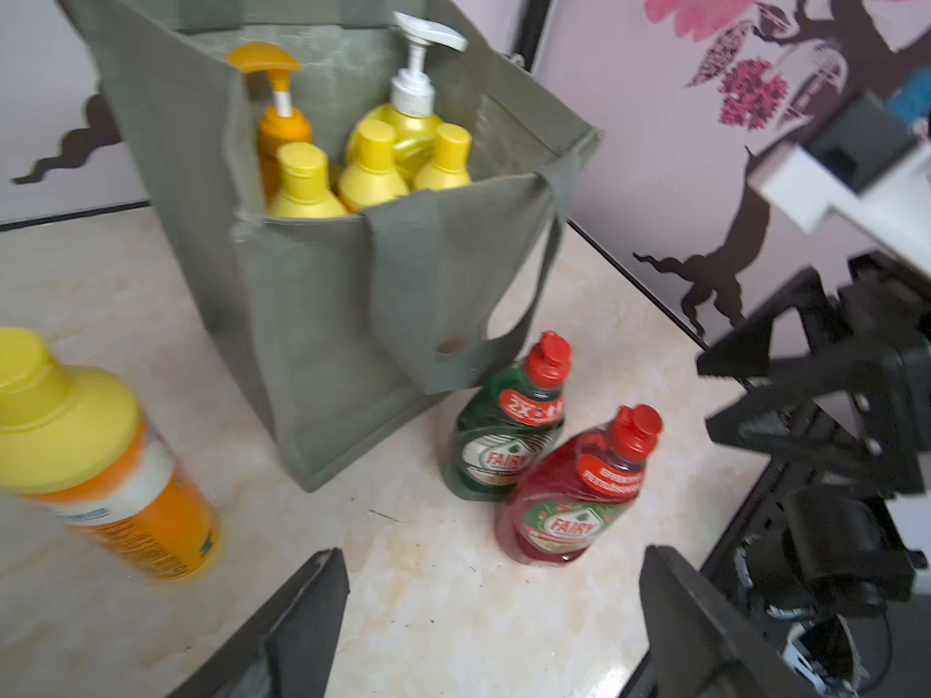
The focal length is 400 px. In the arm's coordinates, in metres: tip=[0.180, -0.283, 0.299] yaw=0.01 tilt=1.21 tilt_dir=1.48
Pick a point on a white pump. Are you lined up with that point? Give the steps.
White pump: pixel (411, 88)
Where the gripper would land, going straight down: (395, 677)
Error right in the picture ≈ -0.061 m (measured parallel to the ground, though from here the point appears right of the landing spot)
Error up in the picture ≈ 0.361 m
Picture right, in the arm's axes = (cos(yaw), sin(yaw)) = (cos(0.01), sin(0.01)) = (1.000, 0.010)
Picture up, in the arm's axes = (-sin(yaw), cos(yaw)) = (-0.010, 1.000)
Move = error right · picture right + error up · picture up = -0.061 · (1.000, 0.010) + 0.361 · (-0.010, 1.000) = (-0.065, 0.360) m
Target = tip + move = (0.180, -0.283) + (-0.065, 0.360) = (0.115, 0.077) m
Distance to move = √((-0.065)² + 0.360²) = 0.366 m
Lined up (within 0.02 m)? 0.366 ≥ 0.02, so no
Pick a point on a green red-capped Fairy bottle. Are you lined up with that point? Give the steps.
Green red-capped Fairy bottle: pixel (507, 431)
Where the gripper would land, going straight down: (395, 677)
Error right in the picture ≈ 0.054 m
Error up in the picture ≈ 0.133 m
Picture right, in the arm's axes = (cos(yaw), sin(yaw)) = (cos(0.01), sin(0.01)) = (1.000, 0.010)
Picture up, in the arm's axes = (-sin(yaw), cos(yaw)) = (-0.010, 1.000)
Move = error right · picture right + error up · picture up = 0.054 · (1.000, 0.010) + 0.133 · (-0.010, 1.000) = (0.053, 0.134) m
Target = tip + move = (0.180, -0.283) + (0.053, 0.134) = (0.233, -0.149) m
Distance to move = √(0.053² + 0.134²) = 0.144 m
Lined up (within 0.02 m)? 0.144 ≥ 0.02, so no
